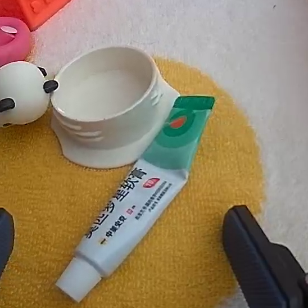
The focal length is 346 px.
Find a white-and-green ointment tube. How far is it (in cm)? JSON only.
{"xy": [135, 193], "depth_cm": 12.9}
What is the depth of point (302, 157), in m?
0.13
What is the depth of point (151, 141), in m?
0.15
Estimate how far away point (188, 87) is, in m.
0.17
